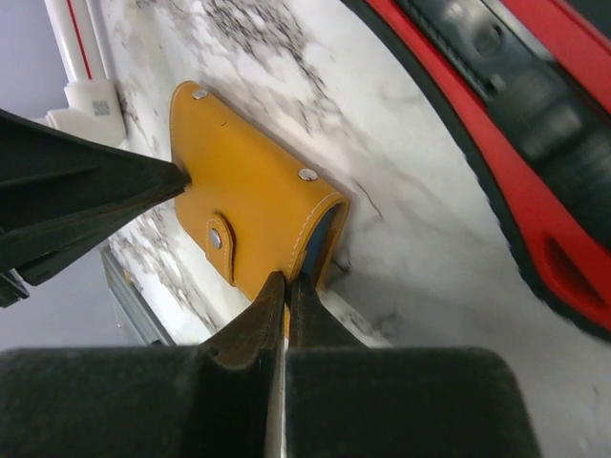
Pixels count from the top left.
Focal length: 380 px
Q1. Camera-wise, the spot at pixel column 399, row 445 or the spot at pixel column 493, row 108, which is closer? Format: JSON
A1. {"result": "spot at pixel column 399, row 445"}

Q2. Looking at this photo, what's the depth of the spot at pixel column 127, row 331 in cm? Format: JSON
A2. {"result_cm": 58.7}

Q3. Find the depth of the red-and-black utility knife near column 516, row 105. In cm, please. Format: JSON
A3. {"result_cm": 6.6}

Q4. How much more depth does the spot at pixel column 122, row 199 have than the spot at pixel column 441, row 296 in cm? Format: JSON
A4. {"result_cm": 4.5}

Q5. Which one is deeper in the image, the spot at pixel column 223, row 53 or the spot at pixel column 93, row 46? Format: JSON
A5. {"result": "spot at pixel column 93, row 46"}

